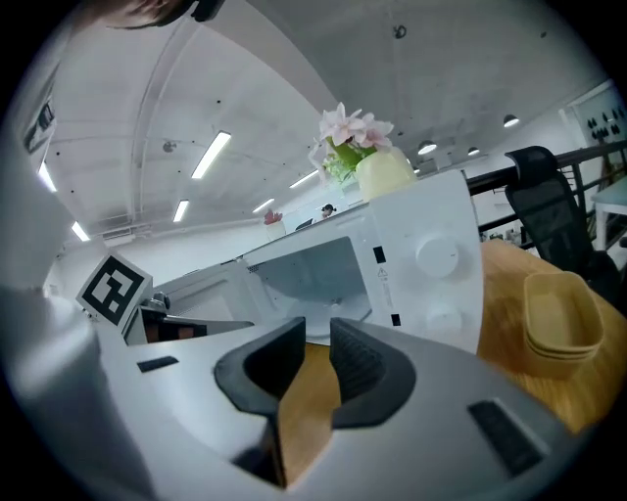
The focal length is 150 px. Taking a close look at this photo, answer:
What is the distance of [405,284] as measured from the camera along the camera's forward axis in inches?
5.58

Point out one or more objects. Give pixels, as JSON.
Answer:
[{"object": "black office chair", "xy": [549, 196]}]

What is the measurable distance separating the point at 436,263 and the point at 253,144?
3311 millimetres

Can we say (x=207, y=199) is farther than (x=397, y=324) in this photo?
Yes

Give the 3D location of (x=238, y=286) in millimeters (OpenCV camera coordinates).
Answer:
(-188, 92, 318)

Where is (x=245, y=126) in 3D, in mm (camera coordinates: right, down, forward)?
(-1227, -2022, 1936)

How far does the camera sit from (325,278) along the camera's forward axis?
1.702 ft

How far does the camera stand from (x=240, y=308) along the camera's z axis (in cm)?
31.1

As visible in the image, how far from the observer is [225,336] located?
66 mm

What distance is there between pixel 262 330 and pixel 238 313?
296 millimetres

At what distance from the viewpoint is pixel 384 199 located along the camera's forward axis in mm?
134

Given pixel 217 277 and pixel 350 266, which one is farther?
pixel 350 266

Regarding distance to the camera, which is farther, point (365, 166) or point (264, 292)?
point (264, 292)

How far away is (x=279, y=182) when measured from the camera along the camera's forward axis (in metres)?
4.027

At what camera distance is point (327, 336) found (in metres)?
0.273

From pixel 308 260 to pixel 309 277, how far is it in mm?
61

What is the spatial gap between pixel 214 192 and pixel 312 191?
3.101m

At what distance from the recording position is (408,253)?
134mm
